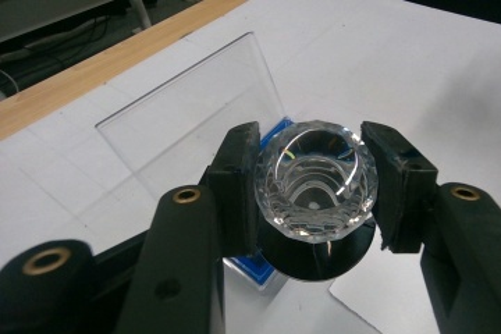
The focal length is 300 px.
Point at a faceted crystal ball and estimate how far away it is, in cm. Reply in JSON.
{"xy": [316, 170], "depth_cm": 9.8}
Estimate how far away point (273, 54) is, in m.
0.39
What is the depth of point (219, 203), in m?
0.08
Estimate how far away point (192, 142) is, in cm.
24.5
